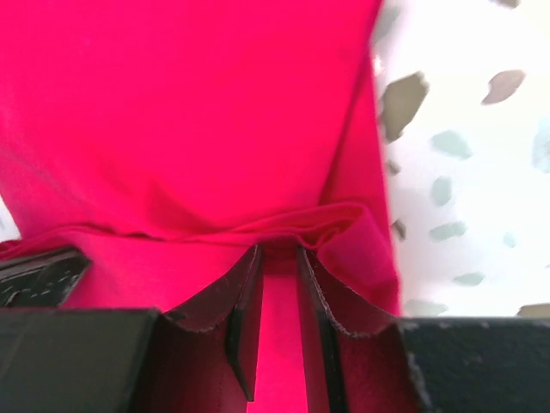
Relative to the camera, the point at (140, 107) sits at a depth of 14.9cm.
The distance between the camera and the point at (204, 192) comes out to 15.2cm.
Relative to the camera, the point at (497, 274) sits at a depth of 13.3cm.
Measured point to point, the point at (525, 255) and the point at (140, 107) are 16.9cm apart.
The point at (390, 48) sits 11.6cm from the camera.
Looking through the camera, the point at (91, 344) is about 3.2cm away.
In camera coordinates, the point at (525, 255) has a depth of 12.6cm.
